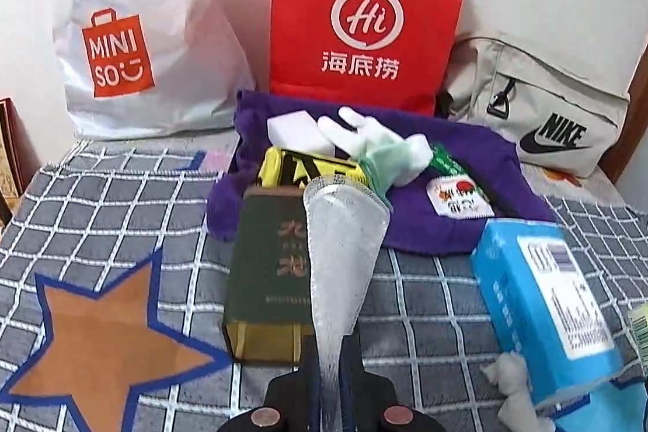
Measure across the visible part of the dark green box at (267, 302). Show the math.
True size ~ 12.9 cm
Endpoints: (267, 187), (267, 365)
Size in pixels = 365 - 187 = 178 px
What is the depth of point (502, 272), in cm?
26.6
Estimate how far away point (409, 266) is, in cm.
31.3
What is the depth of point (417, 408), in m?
0.229
